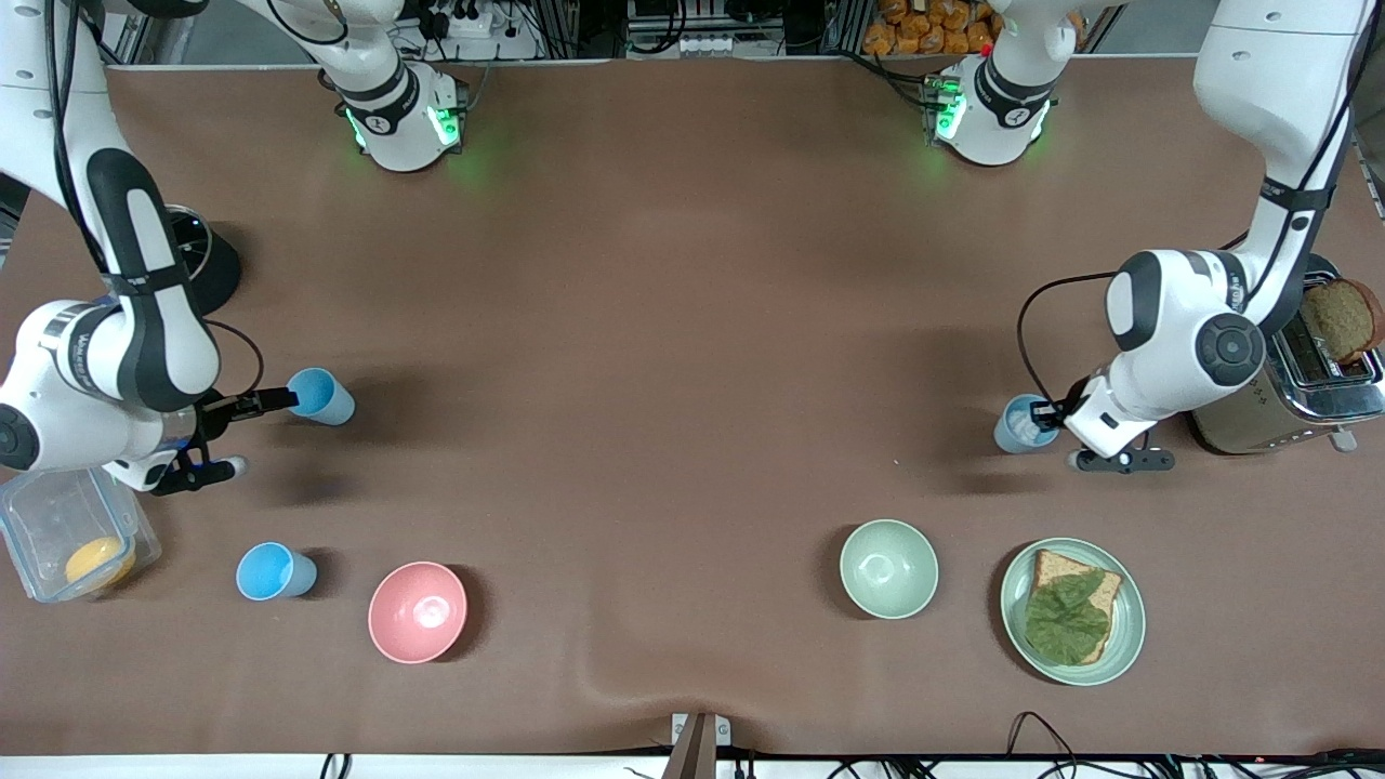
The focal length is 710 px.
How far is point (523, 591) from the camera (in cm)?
102.5
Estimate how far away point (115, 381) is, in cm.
69.6
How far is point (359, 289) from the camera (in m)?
1.202
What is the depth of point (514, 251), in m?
1.220
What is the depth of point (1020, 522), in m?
1.043
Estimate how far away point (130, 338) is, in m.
0.691
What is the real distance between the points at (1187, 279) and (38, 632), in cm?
153.0
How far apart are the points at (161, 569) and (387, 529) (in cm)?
33.1
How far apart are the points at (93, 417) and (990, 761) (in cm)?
113.4
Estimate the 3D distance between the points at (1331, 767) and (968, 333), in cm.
72.3
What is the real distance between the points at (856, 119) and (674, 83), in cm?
34.0
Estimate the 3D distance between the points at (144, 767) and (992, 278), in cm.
143.0
